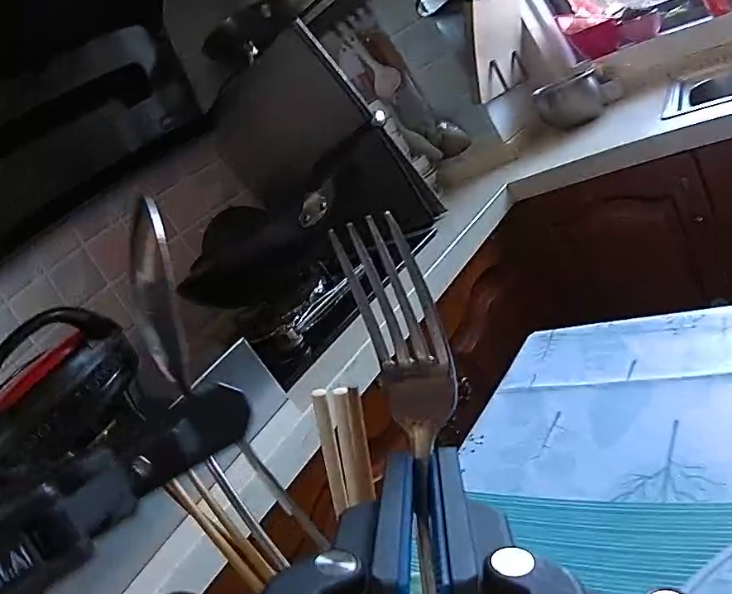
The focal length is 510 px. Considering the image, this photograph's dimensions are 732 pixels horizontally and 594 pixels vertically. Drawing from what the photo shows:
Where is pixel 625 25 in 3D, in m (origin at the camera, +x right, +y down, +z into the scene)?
(0.647, -0.722, 1.052)

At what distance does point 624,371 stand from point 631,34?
42.26 inches

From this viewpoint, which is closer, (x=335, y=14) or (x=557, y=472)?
(x=557, y=472)

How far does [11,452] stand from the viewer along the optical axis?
45.6cm

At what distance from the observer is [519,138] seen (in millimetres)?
1072

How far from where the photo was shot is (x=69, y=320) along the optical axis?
53.7cm

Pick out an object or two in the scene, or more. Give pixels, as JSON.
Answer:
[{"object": "fork", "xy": [408, 330]}]

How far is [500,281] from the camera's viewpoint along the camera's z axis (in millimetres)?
866

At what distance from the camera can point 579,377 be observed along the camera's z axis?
46.9cm

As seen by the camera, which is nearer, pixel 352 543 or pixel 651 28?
pixel 352 543

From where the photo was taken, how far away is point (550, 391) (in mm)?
479

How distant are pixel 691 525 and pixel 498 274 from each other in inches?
25.07

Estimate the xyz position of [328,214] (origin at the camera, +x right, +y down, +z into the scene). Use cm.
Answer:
(-6.1, -13.4, 81.6)

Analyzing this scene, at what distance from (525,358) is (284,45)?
0.665 m

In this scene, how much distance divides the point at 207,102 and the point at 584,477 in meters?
1.045

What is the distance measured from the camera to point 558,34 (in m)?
1.155

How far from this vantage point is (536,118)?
3.644ft

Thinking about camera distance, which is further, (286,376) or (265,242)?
(265,242)
